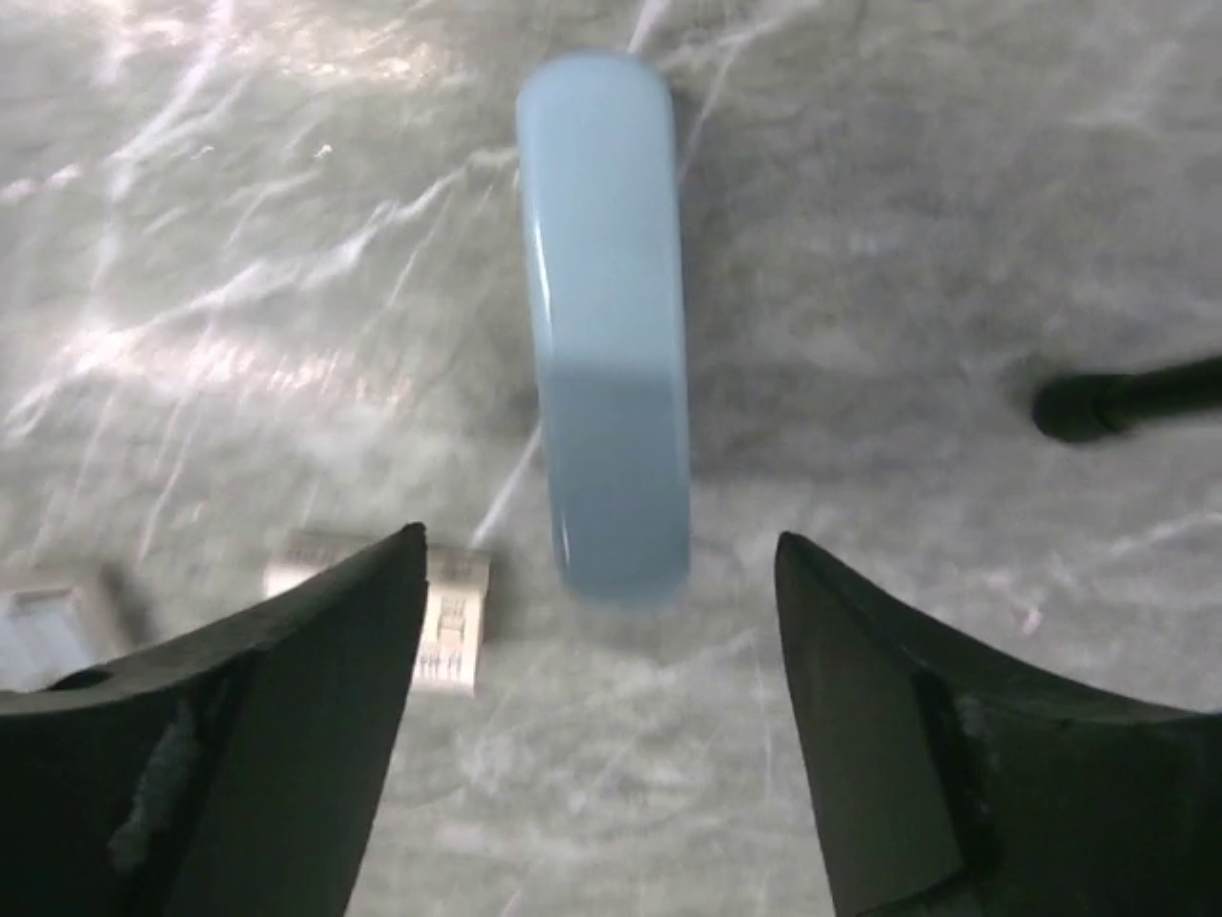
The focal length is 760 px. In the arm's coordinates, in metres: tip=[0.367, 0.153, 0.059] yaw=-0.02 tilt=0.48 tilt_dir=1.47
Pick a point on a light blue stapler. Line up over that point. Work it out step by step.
Light blue stapler: at (596, 119)
Going straight down, the gripper lands at: (597, 547)
Offset right in the image ~ 0.001 m
Offset up in the image ~ 0.078 m
Image right, in the arm's axes = (cos(yaw), sin(yaw)) = (cos(-0.02), sin(-0.02)) = (1.000, -0.020)
Image up, in the arm's axes = (-sin(yaw), cos(yaw)) = (0.020, 1.000)
Move = offset right * image right + offset up * image up = 0.001 * (1.000, -0.020) + 0.078 * (0.020, 1.000) = (0.003, 0.078) m
Goal = tip + move = (0.367, 0.153) + (0.003, 0.078) = (0.370, 0.231) m
Length of the move = sqrt(0.003**2 + 0.078**2) = 0.078 m
Lined up to begin with (within 0.02 m)? 0.078 >= 0.02, so no
